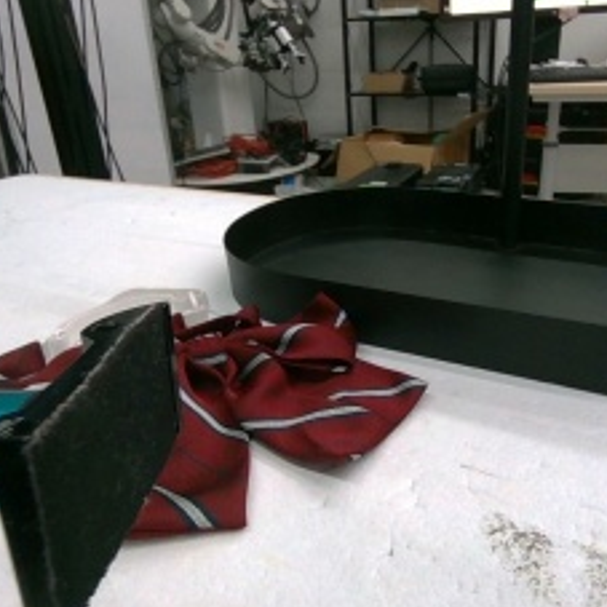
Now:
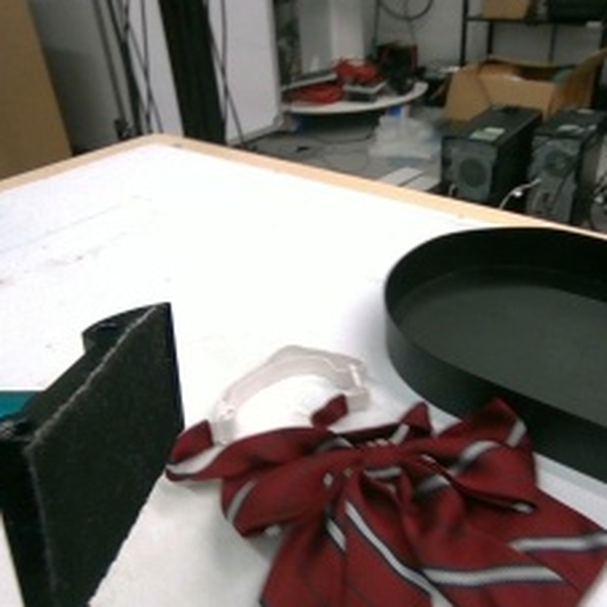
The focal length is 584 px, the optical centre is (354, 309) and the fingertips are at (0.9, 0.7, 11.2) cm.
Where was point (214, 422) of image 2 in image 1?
[45, 342]
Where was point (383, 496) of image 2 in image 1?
[210, 377]
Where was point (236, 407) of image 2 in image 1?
[69, 330]
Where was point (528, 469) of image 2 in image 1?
[348, 343]
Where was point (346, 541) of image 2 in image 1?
[181, 420]
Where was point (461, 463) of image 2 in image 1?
[283, 343]
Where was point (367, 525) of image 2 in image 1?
[194, 401]
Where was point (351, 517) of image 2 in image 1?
[182, 399]
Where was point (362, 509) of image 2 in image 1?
[189, 389]
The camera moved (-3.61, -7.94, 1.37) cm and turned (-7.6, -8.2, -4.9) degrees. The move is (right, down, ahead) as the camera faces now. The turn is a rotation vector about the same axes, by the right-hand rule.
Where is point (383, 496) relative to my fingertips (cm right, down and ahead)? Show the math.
Same point in image 1: (210, 377)
Lens distortion: small
Corrected for the turn = (210, 377) rotated by (7.6, 8.2, 4.9) degrees = (295, 290)
Shift in y = 290 - 496 = -206 px
Pixels from centre = 290 - 309 = -19 px
Depth = (focal length * move down - pixels from centre * move ahead) / shift = (584 * (-7.94) - (-19) * 1.37) / (-206) = (-4636.96 - (-26.03)) / (-206) = -4610.93 / (-206) = 22.4 cm
Right of the camera = (x - centre x) * depth / focal length = (383 - 354) * 22.4 / 584 = 1.1 cm
Down from the camera = (y - centre y) * depth / focal length = (496 - 309) * 22.4 / 584 = 7.2 cm
Offset = (right, down, depth) - fingertips = (1.1, 7.2, 22.4) - (0.9, 0.7, 11.2) = (0.2, 6.5, 11.2) cm
Is that point where the fingertips would close? no
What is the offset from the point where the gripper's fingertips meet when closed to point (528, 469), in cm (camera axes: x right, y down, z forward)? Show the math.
Same point in image 1: (348, 343)
Lens distortion: small
Corrected for the turn = (348, 343) rotated by (7.6, 8.2, 4.9) degrees = (433, 268)
Shift in y = 268 - 469 = -201 px
Pixels from centre = 268 - 309 = -41 px
Depth = (focal length * move down - pixels from centre * move ahead) / shift = (584 * (-7.94) - (-41) * 1.37) / (-201) = (-4636.96 - (-56.17)) / (-201) = -4580.79 / (-201) = 22.8 cm
Right of the camera = (x - centre x) * depth / focal length = (528 - 354) * 22.8 / 584 = 6.8 cm
Down from the camera = (y - centre y) * depth / focal length = (469 - 309) * 22.8 / 584 = 6.2 cm
Offset = (right, down, depth) - fingertips = (6.8, 6.2, 22.8) - (0.9, 0.7, 11.2) = (5.9, 5.5, 11.6) cm
Is that point where the fingertips would close? no
